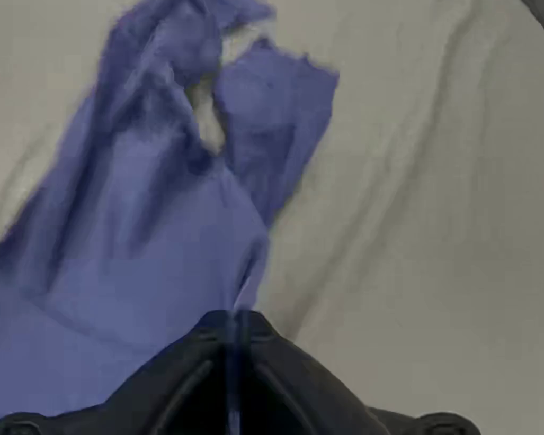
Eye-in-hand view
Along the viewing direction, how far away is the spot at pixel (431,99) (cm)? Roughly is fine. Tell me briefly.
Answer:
The depth of the spot at pixel (431,99) is 25 cm.
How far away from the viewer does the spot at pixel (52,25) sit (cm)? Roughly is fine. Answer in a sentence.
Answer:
The range from the camera to the spot at pixel (52,25) is 21 cm.
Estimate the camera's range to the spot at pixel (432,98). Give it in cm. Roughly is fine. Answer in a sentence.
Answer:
Looking through the camera, the spot at pixel (432,98) is about 25 cm away.
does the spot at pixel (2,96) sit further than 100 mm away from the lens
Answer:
Yes
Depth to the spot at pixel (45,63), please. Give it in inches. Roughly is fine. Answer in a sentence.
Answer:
The spot at pixel (45,63) appears at a camera distance of 8 in.
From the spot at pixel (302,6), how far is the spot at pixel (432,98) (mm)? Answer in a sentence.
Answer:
The segment joining the spot at pixel (302,6) and the spot at pixel (432,98) has a length of 159 mm.
